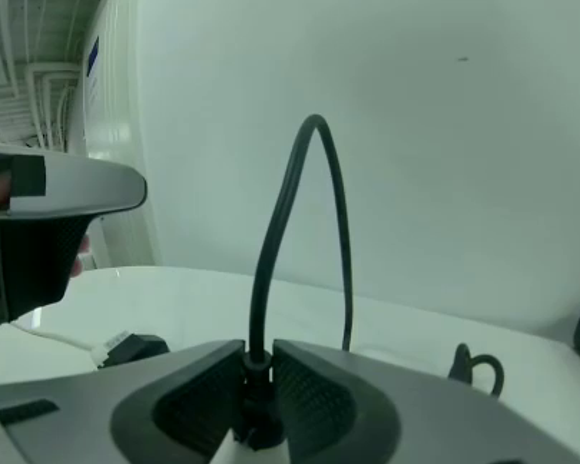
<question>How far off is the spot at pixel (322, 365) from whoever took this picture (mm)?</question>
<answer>~76 mm.</answer>
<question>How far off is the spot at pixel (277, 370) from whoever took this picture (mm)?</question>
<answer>~94 mm.</answer>
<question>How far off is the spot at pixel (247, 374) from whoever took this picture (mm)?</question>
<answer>~92 mm.</answer>
